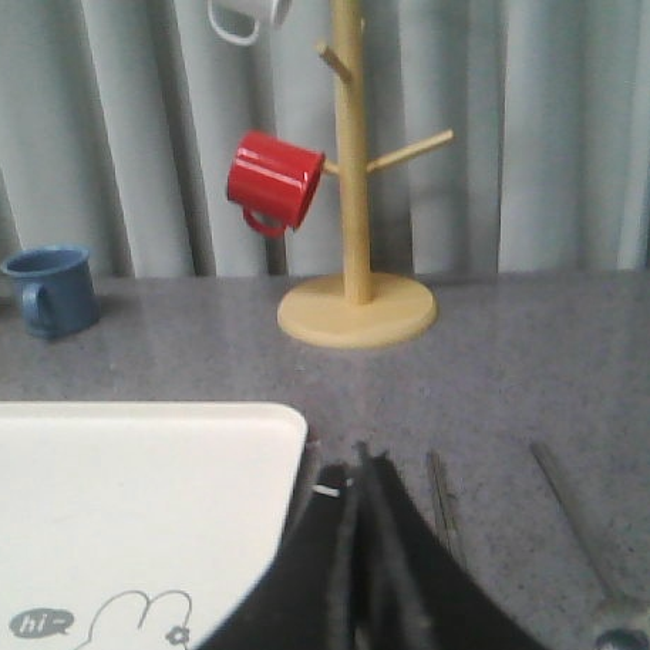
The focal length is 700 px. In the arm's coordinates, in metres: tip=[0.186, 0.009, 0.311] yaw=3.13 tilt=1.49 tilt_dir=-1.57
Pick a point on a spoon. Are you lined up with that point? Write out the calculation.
Spoon: at (633, 643)
Where the gripper would land if lowered straight down: below the picture
Offset right in the picture ≈ 0.108 m
Offset up in the picture ≈ 0.140 m
Picture right, in the arm's axes = (cos(yaw), sin(yaw)) = (cos(3.13), sin(3.13)) = (-1.000, 0.012)
Picture up, in the arm's axes = (-sin(yaw), cos(yaw)) = (-0.012, -1.000)
Move = offset right × picture right + offset up × picture up = 0.108 × (-1.000, 0.012) + 0.140 × (-0.012, -1.000) = (-0.110, -0.139) m
New position = tip + move = (0.186, 0.009) + (-0.110, -0.139) = (0.076, -0.130) m
Length of the move = √((-0.110)² + (-0.139)²) = 0.177 m
Lined up (within 0.02 m)? 0.177 ≥ 0.02, so no
